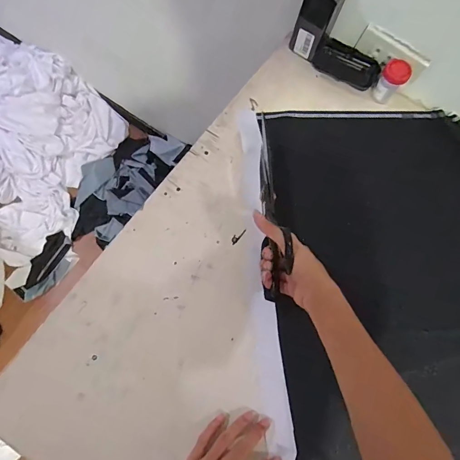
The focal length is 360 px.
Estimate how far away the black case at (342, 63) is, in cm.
64.9
